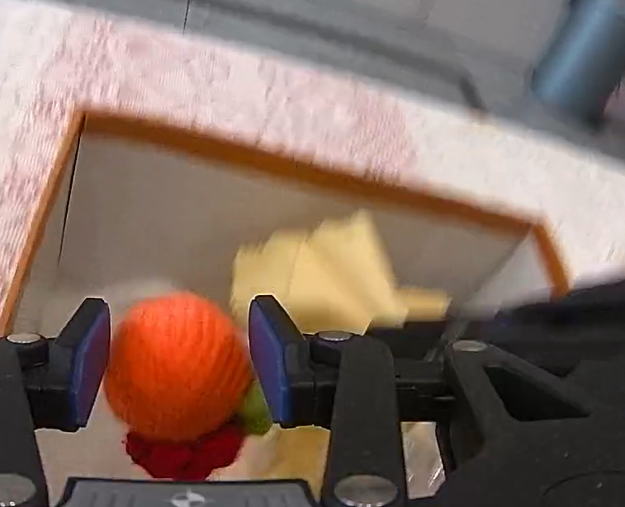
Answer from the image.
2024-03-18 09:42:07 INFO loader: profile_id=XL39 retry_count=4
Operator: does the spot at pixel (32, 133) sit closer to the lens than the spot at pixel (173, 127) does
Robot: no
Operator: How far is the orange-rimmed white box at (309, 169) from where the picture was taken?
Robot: 0.255 m
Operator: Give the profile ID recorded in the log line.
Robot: The profile ID is XL39.
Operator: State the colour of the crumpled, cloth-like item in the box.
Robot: Pale yellow
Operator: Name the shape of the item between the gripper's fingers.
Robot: Round, like a ball
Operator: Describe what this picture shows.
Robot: A black robotic gripper holds a round orange item over an open box containing a yellow cloth-like item and other things, on a pink and white patterned surface.
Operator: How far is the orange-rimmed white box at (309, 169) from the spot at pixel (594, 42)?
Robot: 1.644 m
